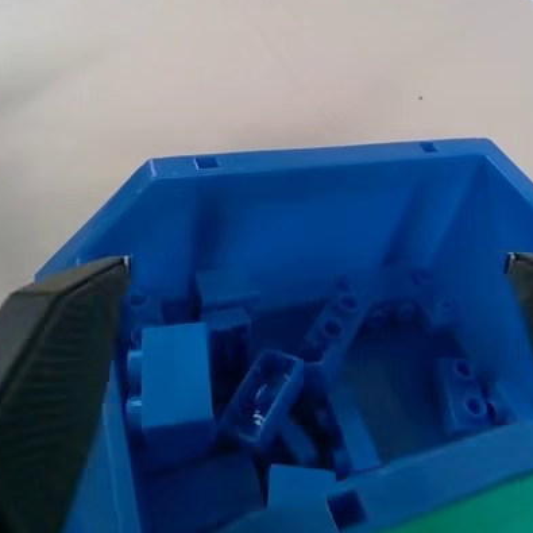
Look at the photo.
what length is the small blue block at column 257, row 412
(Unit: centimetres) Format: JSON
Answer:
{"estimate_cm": 3}
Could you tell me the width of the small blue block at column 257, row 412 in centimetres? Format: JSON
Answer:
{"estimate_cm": 2}
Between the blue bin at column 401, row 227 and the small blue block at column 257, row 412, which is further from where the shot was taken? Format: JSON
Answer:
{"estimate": "blue bin"}
